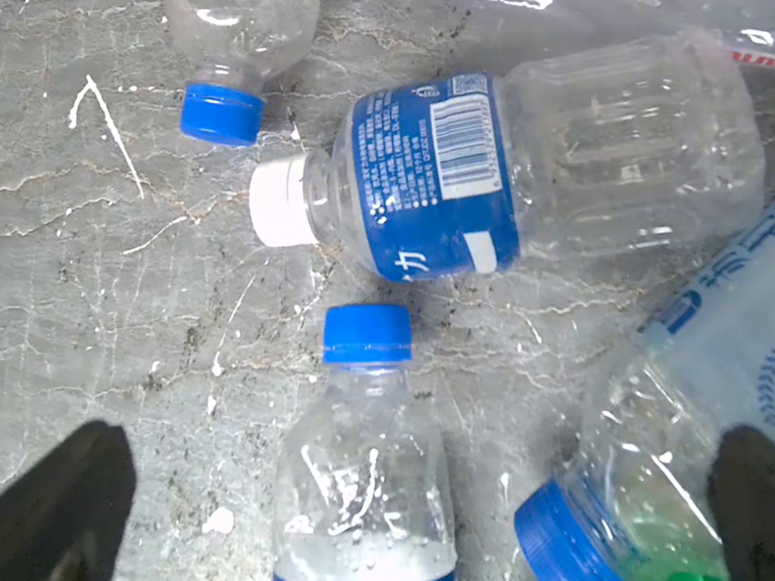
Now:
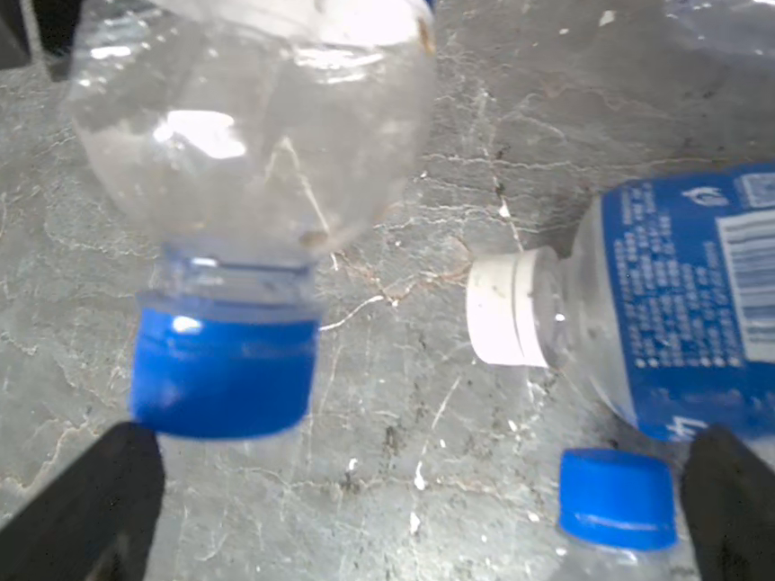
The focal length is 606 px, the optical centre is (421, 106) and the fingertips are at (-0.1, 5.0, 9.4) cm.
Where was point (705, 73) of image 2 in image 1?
[453, 18]
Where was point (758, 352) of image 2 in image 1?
[449, 192]
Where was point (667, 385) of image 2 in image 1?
[391, 226]
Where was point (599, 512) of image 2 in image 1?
[351, 340]
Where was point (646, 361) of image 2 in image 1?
[376, 209]
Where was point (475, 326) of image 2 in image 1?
[256, 212]
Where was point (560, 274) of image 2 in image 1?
[326, 166]
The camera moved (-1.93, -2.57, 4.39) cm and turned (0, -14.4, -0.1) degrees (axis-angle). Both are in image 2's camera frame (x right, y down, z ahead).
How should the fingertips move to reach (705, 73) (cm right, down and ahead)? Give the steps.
In image 1: (453, 18)
Lens distortion: small
With the camera's turn undone = (453, 18) rotated by (0, 14.4, 0.1) degrees = (611, 14)
Disparity in x = 611 - 705 = -94 px
Pixels from centre = 611 - 421 = 190 px
Depth = (focal length * move right - pixels from centre * move ahead) / disparity = (606 * (-1.93) - 190 * 4.39) / (-94) = (-1169.58 - 834.1) / (-94) = -2003.68 / (-94) = 21.3 cm
Right of the camera = (x - centre x) * depth / focal length = (705 - 421) * 21.3 / 606 = 10.0 cm
Down from the camera = (y - centre y) * depth / focal length = (73 - 106) * 21.3 / 606 = -1.2 cm
Offset = (right, down, depth) - fingertips = (10.0, -1.2, 21.3) - (-0.1, 5.0, 9.4) = (10.1, -6.2, 11.9) cm
Between the fingers? no
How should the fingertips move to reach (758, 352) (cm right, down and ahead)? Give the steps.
In image 1: (449, 192)
Lens distortion: small
With the camera's turn undone = (449, 192) rotated by (0, 14.4, 0.1) degrees = (607, 196)
Disparity in y = 196 - 352 = -156 px
Pixels from centre = 196 - 106 = 90 px
Depth = (focal length * move down - pixels from centre * move ahead) / disparity = (606 * (-2.57) - 90 * 4.39) / (-156) = (-1557.42 - 395.1) / (-156) = -1952.52 / (-156) = 12.5 cm
Right of the camera ≈ 7.0 cm
Down from the camera ≈ 4.8 cm
Offset = (right, down, depth) - fingertips = (7.0, 4.8, 12.5) - (-0.1, 5.0, 9.4) = (7.1, -0.2, 3.1) cm
Between the fingers? no
